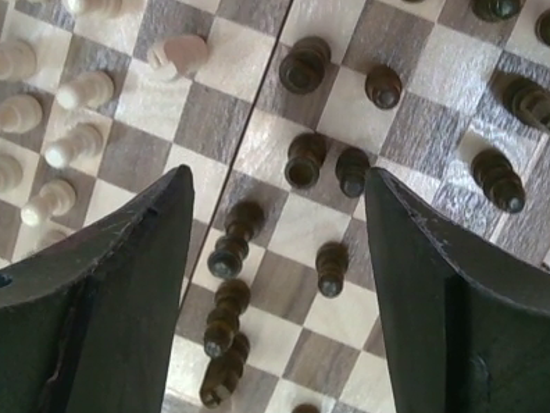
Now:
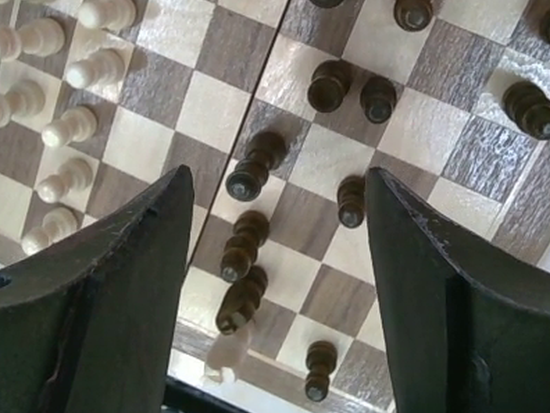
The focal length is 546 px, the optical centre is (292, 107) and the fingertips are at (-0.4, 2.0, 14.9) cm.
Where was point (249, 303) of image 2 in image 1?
[232, 374]
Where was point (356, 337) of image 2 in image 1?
[338, 398]
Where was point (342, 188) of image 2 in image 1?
[320, 256]
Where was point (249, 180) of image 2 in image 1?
[229, 258]
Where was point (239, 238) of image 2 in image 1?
[221, 310]
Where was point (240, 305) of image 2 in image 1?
[224, 377]
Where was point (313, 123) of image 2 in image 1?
[290, 192]
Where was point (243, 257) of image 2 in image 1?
[225, 331]
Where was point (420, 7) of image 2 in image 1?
[390, 88]
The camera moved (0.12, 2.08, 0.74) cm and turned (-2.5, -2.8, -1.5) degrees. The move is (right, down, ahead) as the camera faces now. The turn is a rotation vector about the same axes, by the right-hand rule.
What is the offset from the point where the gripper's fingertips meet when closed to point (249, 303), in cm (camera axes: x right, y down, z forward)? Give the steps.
In image 1: (232, 374)
Lens distortion: small
Without the rotation = (232, 374) rotated by (2.5, 2.8, 1.5) degrees = (253, 343)
Disparity in y = 343 - 303 = 40 px
Pixels from centre = 343 - 107 = 236 px
Depth = (focal length * move down - pixels from centre * move ahead) / disparity = (546 * 2.08 - 236 * 0.74) / 40 = (1135.68 - 174.64) / 40 = 961.04 / 40 = 24.0 cm
Right of the camera = (x - centre x) * depth / focal length = (249 - 292) * 24.0 / 546 = -1.9 cm
Down from the camera = (y - centre y) * depth / focal length = (303 - 107) * 24.0 / 546 = 8.6 cm
Offset = (right, down, depth) - fingertips = (-1.9, 8.6, 24.0) - (-0.4, 2.0, 14.9) = (-1.5, 6.6, 9.1) cm
Is that point where the fingertips would close? no
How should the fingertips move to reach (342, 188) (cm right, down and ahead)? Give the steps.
In image 1: (320, 256)
Lens distortion: small
Without the rotation = (320, 256) rotated by (2.5, 2.8, 1.5) degrees = (343, 232)
Disparity in y = 232 - 188 = 44 px
Pixels from centre = 232 - 107 = 125 px
Depth = (focal length * move down - pixels from centre * move ahead) / disparity = (546 * 2.08 - 125 * 0.74) / 44 = (1135.68 - 92.5) / 44 = 1043.18 / 44 = 23.7 cm
Right of the camera = (x - centre x) * depth / focal length = (342 - 292) * 23.7 / 546 = 2.2 cm
Down from the camera = (y - centre y) * depth / focal length = (188 - 107) * 23.7 / 546 = 3.5 cm
Offset = (right, down, depth) - fingertips = (2.2, 3.5, 23.7) - (-0.4, 2.0, 14.9) = (2.6, 1.5, 8.8) cm
Is that point where the fingertips would close? no
